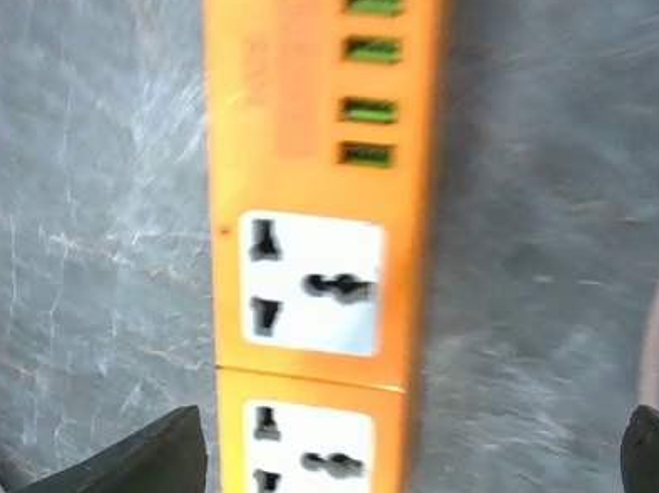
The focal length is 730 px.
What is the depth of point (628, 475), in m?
0.146
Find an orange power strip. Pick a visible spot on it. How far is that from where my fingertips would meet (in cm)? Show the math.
Where the fingertips would meet: at (413, 421), depth ~ 15.0 cm
Orange power strip: at (323, 4), depth ~ 14.9 cm
Forward = object depth - fingertip depth = 14.9 - 15.0 = -0.1 cm
Right of the fingertips ~ -1.9 cm
Down from the fingertips ~ -8.6 cm
Straight-line distance = sqrt(forward**2 + right**2 + down**2) = sqrt((-0.1)**2 + (-1.9)**2 + (-8.6)**2) = 8.8 cm
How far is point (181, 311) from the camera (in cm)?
21.4
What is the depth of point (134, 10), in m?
0.184
